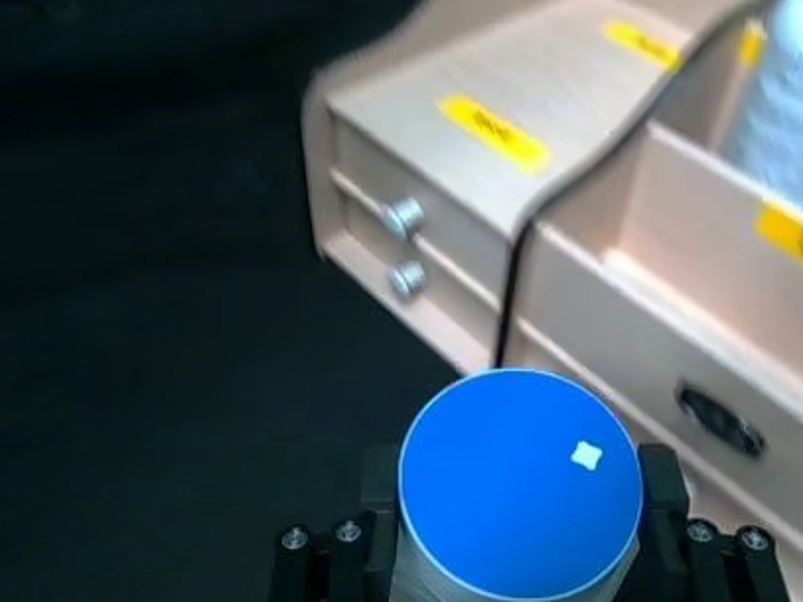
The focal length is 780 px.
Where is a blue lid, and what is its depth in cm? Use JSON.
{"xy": [519, 470], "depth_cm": 15.0}
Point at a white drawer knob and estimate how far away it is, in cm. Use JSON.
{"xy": [405, 279], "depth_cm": 32.0}
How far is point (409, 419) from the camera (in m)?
0.299
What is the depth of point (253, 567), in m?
0.255
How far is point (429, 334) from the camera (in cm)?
32.6
